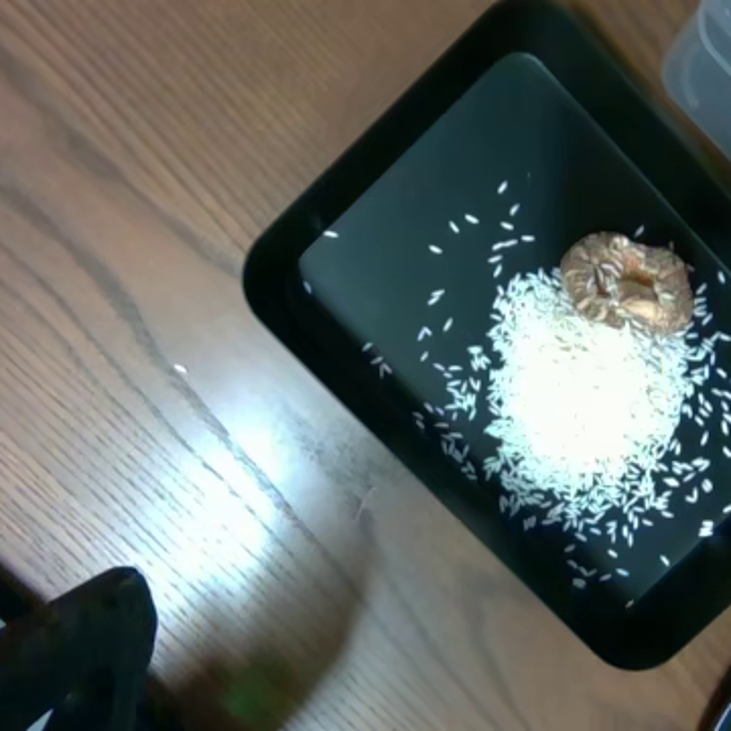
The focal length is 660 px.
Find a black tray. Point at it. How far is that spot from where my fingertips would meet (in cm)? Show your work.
Where the fingertips would meet: at (459, 600), depth ≈ 9.5 cm
Black tray: at (526, 122), depth ≈ 31.6 cm
Forward = object depth − fingertip depth = 31.6 − 9.5 = 22.1 cm
Right of the fingertips ≈ 3.0 cm
Down from the fingertips ≈ -15.1 cm
Distance = √(forward² + right² + down²) = √(22.1² + 3.0² + (-15.1)²) = 26.9 cm
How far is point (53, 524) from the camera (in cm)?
33.8
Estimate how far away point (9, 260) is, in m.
0.322
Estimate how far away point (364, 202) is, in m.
0.319
